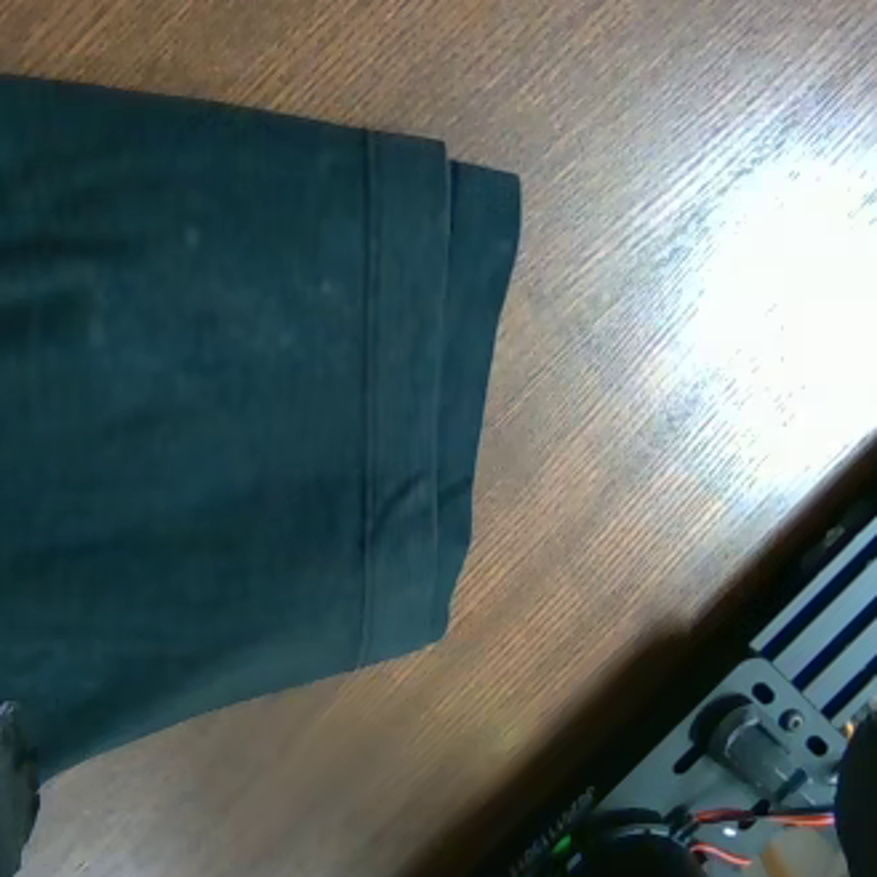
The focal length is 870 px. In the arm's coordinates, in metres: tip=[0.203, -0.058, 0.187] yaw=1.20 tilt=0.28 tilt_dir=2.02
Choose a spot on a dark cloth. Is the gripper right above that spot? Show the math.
Dark cloth: at (43, 334)
Spot straight below the gripper: (323, 409)
Error right in the picture ≈ -0.083 m
Error up in the picture ≈ 0.026 m
Picture right, in the arm's axes = (cos(yaw), sin(yaw)) = (cos(1.20), sin(1.20)) = (0.362, 0.932)
Picture up, in the arm's axes = (-sin(yaw), cos(yaw)) = (-0.932, 0.362)
Move = error right * picture right + error up * picture up = -0.083 * (0.362, 0.932) + 0.026 * (-0.932, 0.362) = (-0.054, -0.068) m
Goal = tip + move = (0.203, -0.058) + (-0.054, -0.068) = (0.149, -0.126) m
Distance to move = sqrt((-0.054)^2 + (-0.068)^2) = 0.087 m
Lined up (within 0.02 m)? 0.087 >= 0.02, so no
